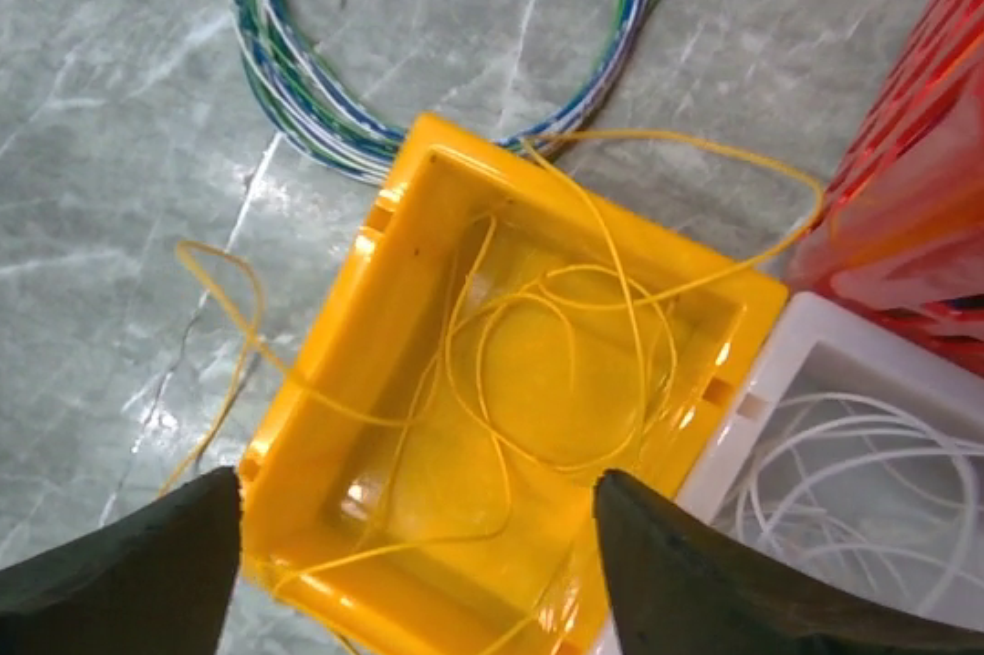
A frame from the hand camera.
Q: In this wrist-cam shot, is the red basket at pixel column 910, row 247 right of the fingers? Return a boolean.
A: True
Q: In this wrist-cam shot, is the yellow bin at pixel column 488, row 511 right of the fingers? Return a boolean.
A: True
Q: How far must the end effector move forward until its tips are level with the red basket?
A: Approx. 2 centimeters
